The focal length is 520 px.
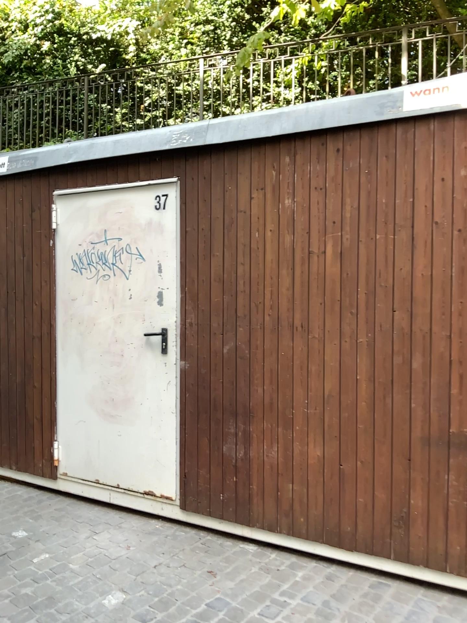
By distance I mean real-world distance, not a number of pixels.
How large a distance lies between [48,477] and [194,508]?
4.07 feet

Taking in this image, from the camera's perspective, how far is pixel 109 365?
345 centimetres

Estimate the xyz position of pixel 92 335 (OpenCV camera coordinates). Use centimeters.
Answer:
(-96, 18, 351)

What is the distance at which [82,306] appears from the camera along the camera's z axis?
355cm

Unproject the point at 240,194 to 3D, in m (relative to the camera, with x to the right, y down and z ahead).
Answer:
(0.04, -0.66, 2.96)

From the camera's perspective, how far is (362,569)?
272 centimetres

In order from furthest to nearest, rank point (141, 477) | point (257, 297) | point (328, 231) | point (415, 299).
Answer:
point (141, 477)
point (257, 297)
point (328, 231)
point (415, 299)

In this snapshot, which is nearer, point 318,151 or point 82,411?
point 318,151

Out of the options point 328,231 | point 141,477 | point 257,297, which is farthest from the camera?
point 141,477

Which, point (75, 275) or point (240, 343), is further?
point (75, 275)

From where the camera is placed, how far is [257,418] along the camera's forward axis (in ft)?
9.67

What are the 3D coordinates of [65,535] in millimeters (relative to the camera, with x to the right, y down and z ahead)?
(-1009, 1348, 3096)

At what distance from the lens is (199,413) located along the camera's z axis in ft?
10.3

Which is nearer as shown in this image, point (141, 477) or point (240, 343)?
point (240, 343)

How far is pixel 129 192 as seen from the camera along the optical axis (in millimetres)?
3336

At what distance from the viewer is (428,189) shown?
2.48m

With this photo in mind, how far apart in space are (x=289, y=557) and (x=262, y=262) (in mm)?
1632

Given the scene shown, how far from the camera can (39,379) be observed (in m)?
3.79

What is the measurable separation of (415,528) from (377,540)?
22 cm

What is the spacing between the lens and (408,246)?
99.7 inches

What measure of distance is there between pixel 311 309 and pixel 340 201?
58 cm

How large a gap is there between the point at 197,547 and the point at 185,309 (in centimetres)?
137

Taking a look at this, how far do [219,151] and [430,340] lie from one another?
1.59 meters
